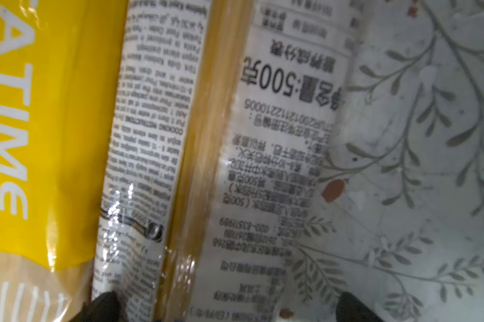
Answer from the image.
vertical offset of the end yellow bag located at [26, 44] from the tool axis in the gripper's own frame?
9.2 centimetres up.

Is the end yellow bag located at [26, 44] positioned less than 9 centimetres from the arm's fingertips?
No.

